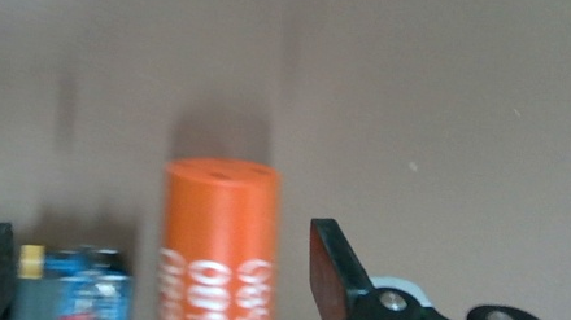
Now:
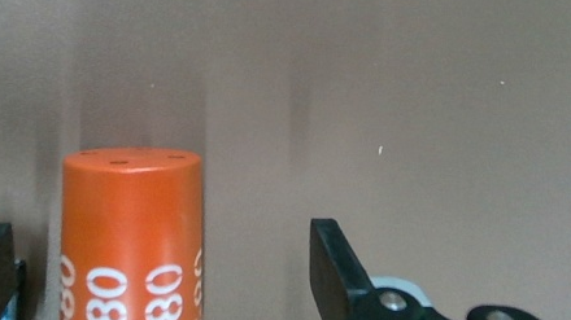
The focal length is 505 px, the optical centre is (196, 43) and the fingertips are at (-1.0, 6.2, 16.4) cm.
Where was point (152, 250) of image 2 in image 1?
[245, 247]
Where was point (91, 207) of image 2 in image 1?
[194, 210]
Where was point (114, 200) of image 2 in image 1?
[216, 206]
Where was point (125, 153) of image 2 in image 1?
[216, 165]
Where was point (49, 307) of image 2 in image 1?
[145, 291]
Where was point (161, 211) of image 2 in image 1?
[251, 216]
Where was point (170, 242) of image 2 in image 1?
[258, 242]
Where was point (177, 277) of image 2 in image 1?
[262, 269]
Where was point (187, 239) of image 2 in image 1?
[271, 239]
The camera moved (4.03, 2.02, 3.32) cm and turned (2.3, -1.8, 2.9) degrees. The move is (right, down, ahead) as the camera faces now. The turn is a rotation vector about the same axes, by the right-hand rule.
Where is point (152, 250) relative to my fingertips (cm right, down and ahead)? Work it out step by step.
In image 1: (245, 247)
Lens distortion: small
Corrected for the turn = (245, 247) rotated by (-2.3, 1.8, -2.9) degrees = (273, 269)
Parallax in x = 273 − 152 = 121 px
Pixels from centre = 273 − 196 = 77 px
Depth = (focal length × move right − pixels from centre × move ahead) / parallax = (505 × 4.03 − 77 × 3.32) / 121 = (2035.15 − 255.64) / 121 = 1779.51 / 121 = 14.7 cm
Right of the camera = (x − centre x) × depth / focal length = (152 − 196) × 14.7 / 505 = -1.3 cm
Down from the camera = (y − centre y) × depth / focal length = (250 − 43) × 14.7 / 505 = 6.0 cm
From the fingertips = (right, down, depth) − fingertips = (-1.3, 6.0, 14.7) − (-1.0, 6.2, 16.4) = (-0.3, -0.2, -1.7) cm
Would the fingertips close on that exact spot? yes
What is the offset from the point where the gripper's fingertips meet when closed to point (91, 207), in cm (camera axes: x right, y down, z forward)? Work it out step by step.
In image 1: (194, 210)
Lens distortion: small
Corrected for the turn = (194, 210) rotated by (-2.3, 1.8, -2.9) degrees = (219, 232)
Parallax in x = 219 − 91 = 128 px
Pixels from centre = 219 − 196 = 23 px
Depth = (focal length × move right − pixels from centre × move ahead) / parallax = (505 × 4.03 − 23 × 3.32) / 128 = (2035.15 − 76.36) / 128 = 1958.79 / 128 = 15.3 cm
Right of the camera = (x − centre x) × depth / focal length = (91 − 196) × 15.3 / 505 = -3.2 cm
Down from the camera = (y − centre y) × depth / focal length = (207 − 43) × 15.3 / 505 = 5.0 cm
From the fingertips = (right, down, depth) − fingertips = (-3.2, 5.0, 15.3) − (-1.0, 6.2, 16.4) = (-2.2, -1.2, -1.1) cm
Would the fingertips close on that exact spot? maybe
